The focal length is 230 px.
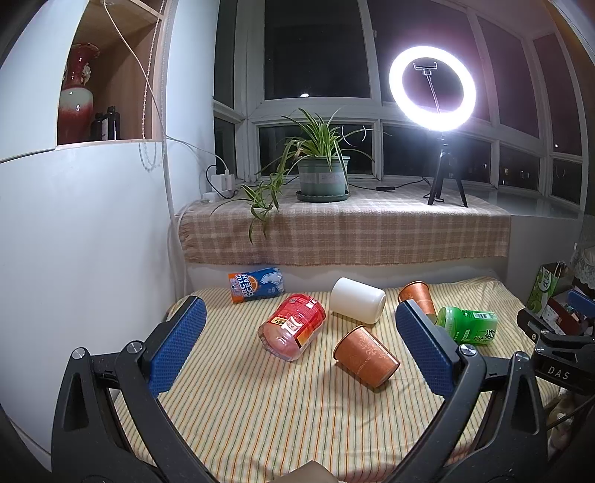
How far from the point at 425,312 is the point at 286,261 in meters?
0.32

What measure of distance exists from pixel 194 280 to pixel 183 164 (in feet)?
1.04

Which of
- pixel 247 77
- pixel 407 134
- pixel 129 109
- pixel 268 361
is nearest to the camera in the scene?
pixel 268 361

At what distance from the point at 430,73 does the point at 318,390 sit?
754mm

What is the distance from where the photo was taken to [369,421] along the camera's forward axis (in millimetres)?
209

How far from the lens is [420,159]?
3.668 ft

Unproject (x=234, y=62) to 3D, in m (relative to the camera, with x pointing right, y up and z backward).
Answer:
(-0.343, 0.926, -0.938)

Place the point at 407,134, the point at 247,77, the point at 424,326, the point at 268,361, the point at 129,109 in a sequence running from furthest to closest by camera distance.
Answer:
1. the point at 407,134
2. the point at 247,77
3. the point at 129,109
4. the point at 268,361
5. the point at 424,326

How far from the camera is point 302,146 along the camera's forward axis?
537 millimetres

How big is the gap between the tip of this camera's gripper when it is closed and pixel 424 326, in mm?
73

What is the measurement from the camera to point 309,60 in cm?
97.8

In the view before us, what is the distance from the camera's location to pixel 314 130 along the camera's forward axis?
54.1 cm

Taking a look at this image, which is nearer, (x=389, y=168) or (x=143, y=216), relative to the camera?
(x=143, y=216)

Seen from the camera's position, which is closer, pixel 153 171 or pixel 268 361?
pixel 268 361

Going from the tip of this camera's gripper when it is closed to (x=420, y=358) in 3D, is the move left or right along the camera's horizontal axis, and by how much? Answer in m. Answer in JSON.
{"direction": "right", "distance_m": 0.051}

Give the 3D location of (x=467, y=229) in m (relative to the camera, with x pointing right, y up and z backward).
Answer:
(0.423, 0.015, -0.463)

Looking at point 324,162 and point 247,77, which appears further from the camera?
point 247,77

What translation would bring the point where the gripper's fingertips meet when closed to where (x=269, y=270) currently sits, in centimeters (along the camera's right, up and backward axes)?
(-6.6, -4.4, -37.7)

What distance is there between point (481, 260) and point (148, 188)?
2.840 feet

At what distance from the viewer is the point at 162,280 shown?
0.47 meters

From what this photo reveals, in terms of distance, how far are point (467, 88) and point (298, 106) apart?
84.3 centimetres

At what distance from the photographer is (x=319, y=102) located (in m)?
1.03

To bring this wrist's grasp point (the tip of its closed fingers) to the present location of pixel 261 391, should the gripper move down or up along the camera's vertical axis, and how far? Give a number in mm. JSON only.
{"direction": "down", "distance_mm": 187}

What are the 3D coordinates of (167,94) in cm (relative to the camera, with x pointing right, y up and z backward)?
(-32.7, 35.1, -42.5)

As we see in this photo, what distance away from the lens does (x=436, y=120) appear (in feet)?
1.55

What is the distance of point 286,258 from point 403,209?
291 mm

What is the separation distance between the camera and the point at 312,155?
0.53 m
